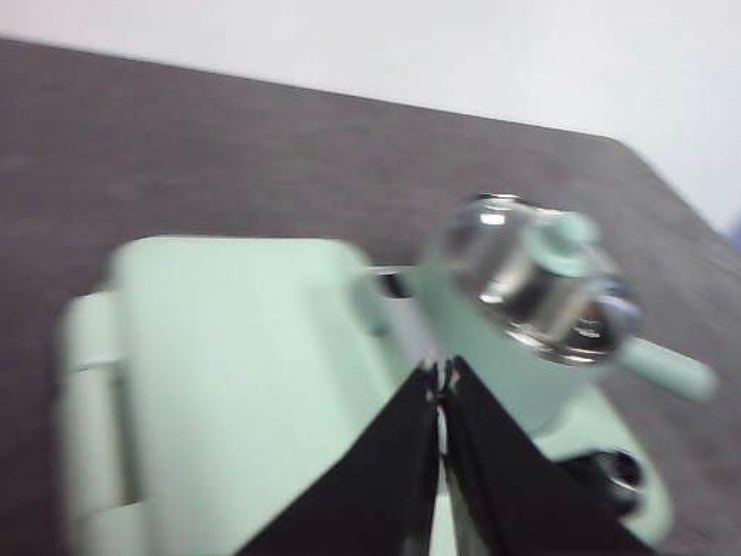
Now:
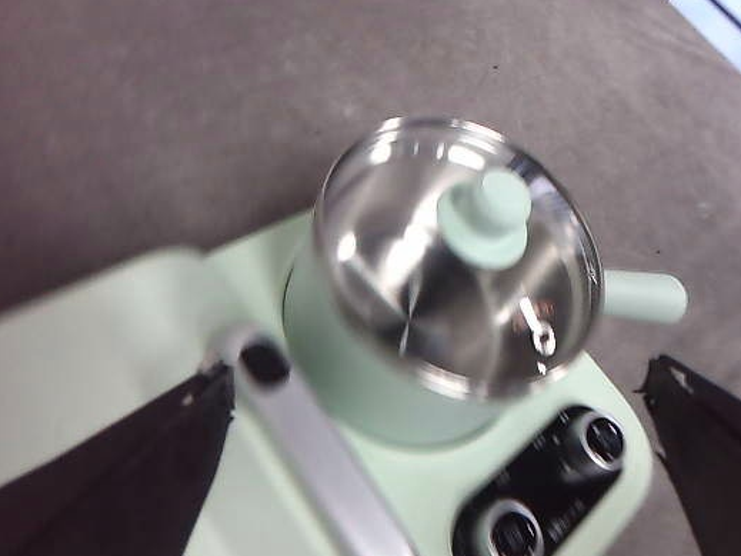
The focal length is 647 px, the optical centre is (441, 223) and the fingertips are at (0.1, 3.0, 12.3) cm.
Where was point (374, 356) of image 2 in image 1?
[472, 308]
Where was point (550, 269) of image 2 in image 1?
[602, 294]
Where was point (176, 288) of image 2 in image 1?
[334, 256]
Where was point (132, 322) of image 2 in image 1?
[303, 264]
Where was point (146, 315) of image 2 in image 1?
[313, 264]
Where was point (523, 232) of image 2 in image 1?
[586, 259]
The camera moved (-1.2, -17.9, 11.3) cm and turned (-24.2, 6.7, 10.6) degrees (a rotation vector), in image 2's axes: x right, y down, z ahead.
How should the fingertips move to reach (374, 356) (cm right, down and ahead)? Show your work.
Match in image 1: (472, 308)
Lens distortion: small
With the camera's turn undone = (472, 308) rotated by (24.2, -6.7, -10.6) degrees = (385, 30)
Shift in y = 30 − 356 = -326 px
Pixels from centre = 30 − 223 = -193 px
Depth = (focal length × move down − pixels from centre × move ahead) ÷ shift = (647 × (-17.9) − (-193) × 11.3) ÷ (-326) = (-11581.3 − (-2180.9)) ÷ (-326) = -9400.4 ÷ (-326) = 28.8 cm
Right of the camera = (x − centre x) × depth ÷ focal length = (374 − 441) × 28.8 ÷ 647 = -3.0 cm
Down from the camera = (y − centre y) × depth ÷ focal length = (356 − 223) × 28.8 ÷ 647 = 5.9 cm
Offset = (right, down, depth) − fingertips = (-3.0, 5.9, 28.8) − (0.1, 3.0, 12.3) = (-3.1, 2.9, 16.5) cm
If I closed now, would that point be between the fingertips? no
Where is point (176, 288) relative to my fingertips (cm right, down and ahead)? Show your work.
Match in image 1: (334, 256)
Lens distortion: small
With the camera's turn undone = (334, 256) rotated by (24.2, -6.7, -10.6) degrees = (226, -1)
Shift in y = -1 − 288 = -289 px
Pixels from centre = -1 − 223 = -224 px
Depth = (focal length × move down − pixels from centre × move ahead) ÷ shift = (647 × (-17.9) − (-224) × 11.3) ÷ (-289) = (-11581.3 − (-2531.2)) ÷ (-289) = -9050.1 ÷ (-289) = 31.3 cm
Right of the camera = (x − centre x) × depth ÷ focal length = (176 − 441) × 31.3 ÷ 647 = -12.8 cm
Down from the camera = (y − centre y) × depth ÷ focal length = (288 − 223) × 31.3 ÷ 647 = 3.1 cm
Offset = (right, down, depth) − fingertips = (-12.8, 3.1, 31.3) − (0.1, 3.0, 12.3) = (-12.9, 0.1, 19.0) cm
If I closed now, would that point be between the fingertips? no
